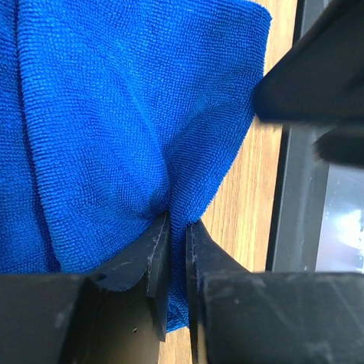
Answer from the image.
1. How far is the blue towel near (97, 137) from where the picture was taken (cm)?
10.5
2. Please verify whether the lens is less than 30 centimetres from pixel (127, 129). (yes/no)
yes
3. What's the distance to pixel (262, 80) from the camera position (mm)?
102
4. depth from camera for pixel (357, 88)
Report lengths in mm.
76
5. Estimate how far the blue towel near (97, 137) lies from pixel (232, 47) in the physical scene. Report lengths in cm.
6.3
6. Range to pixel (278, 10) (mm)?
230
